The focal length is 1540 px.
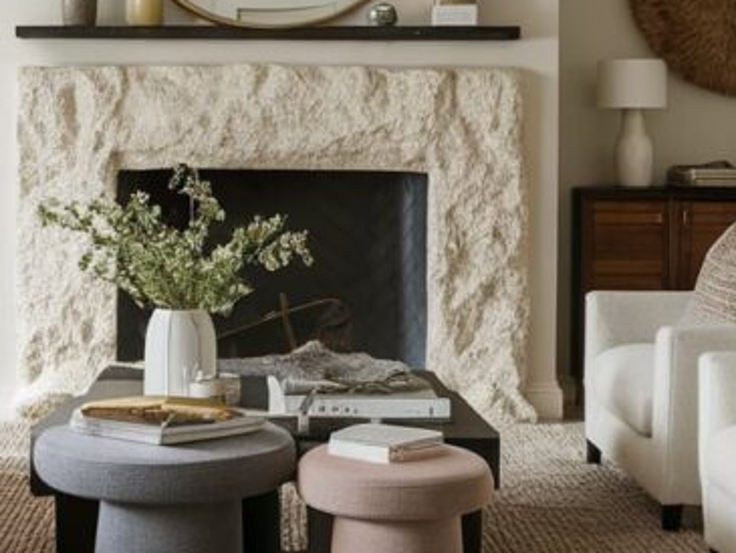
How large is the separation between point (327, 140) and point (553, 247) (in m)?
0.94

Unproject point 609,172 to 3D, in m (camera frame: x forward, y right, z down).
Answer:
(6.19, 0.96, -0.42)

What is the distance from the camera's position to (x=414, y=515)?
3043 millimetres

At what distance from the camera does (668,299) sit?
4837 millimetres

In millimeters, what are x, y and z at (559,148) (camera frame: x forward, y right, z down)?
(6060, 747, -503)

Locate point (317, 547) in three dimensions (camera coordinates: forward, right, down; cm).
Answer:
(335, -11, 58)

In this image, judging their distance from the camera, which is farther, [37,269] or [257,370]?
[37,269]

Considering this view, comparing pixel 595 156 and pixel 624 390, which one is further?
pixel 595 156

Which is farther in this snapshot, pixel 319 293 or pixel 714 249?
pixel 319 293

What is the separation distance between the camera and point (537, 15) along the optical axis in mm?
5720

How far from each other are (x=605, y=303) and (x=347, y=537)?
1.87 metres

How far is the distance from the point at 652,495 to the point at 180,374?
1.38 m

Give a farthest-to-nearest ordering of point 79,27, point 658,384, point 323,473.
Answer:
point 79,27, point 658,384, point 323,473

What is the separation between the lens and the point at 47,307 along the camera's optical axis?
5.59m

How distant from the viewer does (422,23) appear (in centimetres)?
572

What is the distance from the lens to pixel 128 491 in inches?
121

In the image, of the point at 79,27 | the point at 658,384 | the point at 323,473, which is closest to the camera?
the point at 323,473

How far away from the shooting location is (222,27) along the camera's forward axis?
556 cm

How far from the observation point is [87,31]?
18.0ft

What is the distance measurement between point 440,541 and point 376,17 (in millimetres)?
2901

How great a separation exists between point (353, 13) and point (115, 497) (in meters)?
3.01

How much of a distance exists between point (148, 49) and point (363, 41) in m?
0.80

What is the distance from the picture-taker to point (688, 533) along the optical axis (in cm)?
416
